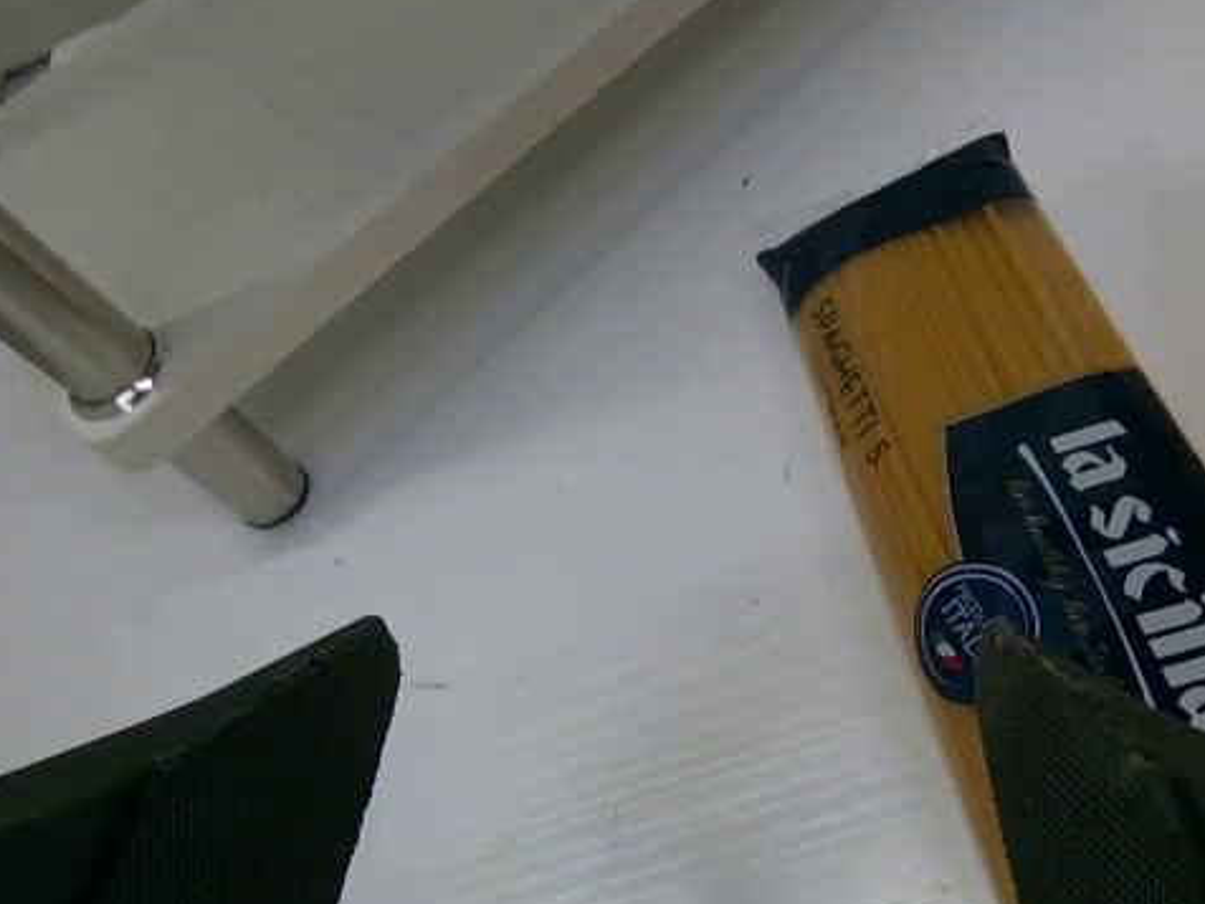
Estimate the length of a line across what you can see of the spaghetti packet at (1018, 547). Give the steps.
True span ≈ 7.6 cm
Opposite edges: (895, 610), (1193, 458)
Span in the image = √((1193 - 895)² + (610 - 458)²) = 335 px
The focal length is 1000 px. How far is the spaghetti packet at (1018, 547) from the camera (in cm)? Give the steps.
Depth = focal length × true span / span in the image = 1000 × 7.6 / 335 = 22.7 cm
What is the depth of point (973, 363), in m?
0.250
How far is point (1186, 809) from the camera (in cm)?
8.0
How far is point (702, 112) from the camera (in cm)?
36.9
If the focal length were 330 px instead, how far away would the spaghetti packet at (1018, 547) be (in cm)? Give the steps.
Depth = focal length × true span / span in the image = 330 × 7.6 / 335 = 7.5 cm
